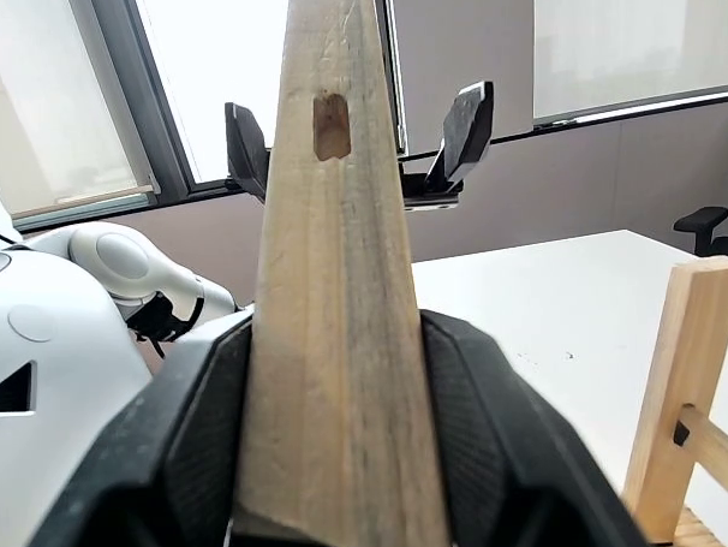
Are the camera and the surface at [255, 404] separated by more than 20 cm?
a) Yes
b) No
b

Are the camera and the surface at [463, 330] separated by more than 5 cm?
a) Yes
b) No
a

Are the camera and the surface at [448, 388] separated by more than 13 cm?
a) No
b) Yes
a

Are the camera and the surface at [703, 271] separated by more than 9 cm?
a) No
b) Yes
b

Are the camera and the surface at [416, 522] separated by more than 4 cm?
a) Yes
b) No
a

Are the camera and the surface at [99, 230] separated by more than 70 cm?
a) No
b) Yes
a

